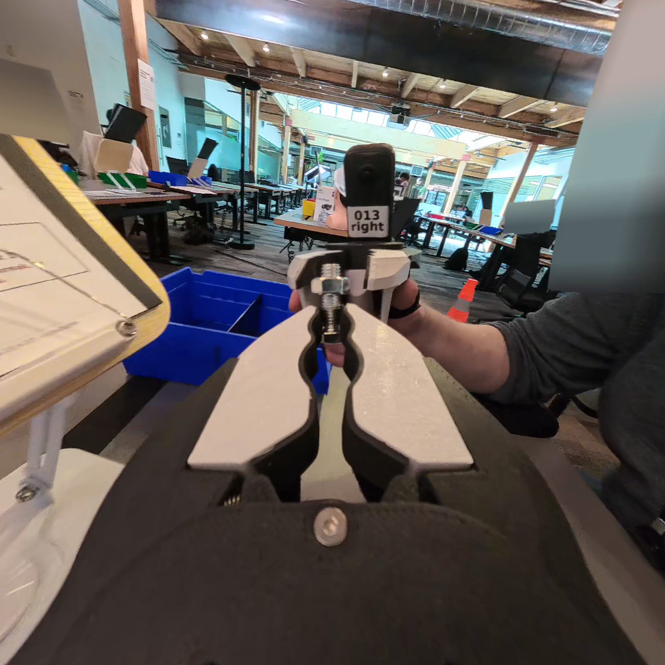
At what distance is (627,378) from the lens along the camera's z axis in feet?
1.020

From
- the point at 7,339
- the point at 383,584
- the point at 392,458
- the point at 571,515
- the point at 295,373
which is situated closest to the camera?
the point at 383,584

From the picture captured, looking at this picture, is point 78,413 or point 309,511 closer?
point 309,511

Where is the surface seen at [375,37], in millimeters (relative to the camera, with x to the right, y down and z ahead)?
(500, -3417, 3233)

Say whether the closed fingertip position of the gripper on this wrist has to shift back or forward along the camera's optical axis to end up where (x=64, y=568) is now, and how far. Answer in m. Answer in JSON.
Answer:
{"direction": "forward", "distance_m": 0.060}

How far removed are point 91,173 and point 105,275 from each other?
3187 millimetres

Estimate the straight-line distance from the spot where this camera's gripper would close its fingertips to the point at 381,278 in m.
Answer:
0.035

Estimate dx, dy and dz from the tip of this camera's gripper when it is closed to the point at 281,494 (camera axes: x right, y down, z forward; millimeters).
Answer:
(-50, 172, 134)

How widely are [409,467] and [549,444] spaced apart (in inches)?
18.93

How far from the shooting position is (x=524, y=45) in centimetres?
311.9

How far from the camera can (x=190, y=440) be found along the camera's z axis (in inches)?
2.65

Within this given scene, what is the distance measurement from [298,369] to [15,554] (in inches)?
11.25

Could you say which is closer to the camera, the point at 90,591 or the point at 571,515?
the point at 90,591

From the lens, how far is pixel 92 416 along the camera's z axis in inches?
12.76

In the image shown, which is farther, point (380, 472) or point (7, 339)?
point (7, 339)

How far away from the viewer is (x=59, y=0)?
3962 mm

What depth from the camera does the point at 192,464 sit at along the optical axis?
2.46 inches

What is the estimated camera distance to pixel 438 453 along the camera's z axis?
0.213 ft

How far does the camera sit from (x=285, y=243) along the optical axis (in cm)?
472.0

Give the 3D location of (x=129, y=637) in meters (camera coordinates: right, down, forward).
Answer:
(-0.028, 0.041, 0.038)

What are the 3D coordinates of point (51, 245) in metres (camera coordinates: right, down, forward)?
(-0.185, -0.057, 0.184)

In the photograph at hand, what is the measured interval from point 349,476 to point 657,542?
31.0 centimetres

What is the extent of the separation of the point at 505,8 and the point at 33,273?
423.8cm

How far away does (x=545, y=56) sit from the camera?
3.168 m

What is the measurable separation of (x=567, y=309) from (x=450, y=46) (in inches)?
174.45

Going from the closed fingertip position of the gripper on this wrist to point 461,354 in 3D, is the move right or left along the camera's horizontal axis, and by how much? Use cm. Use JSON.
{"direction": "right", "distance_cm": 16.9}

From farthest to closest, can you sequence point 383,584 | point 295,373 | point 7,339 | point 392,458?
1. point 7,339
2. point 295,373
3. point 392,458
4. point 383,584
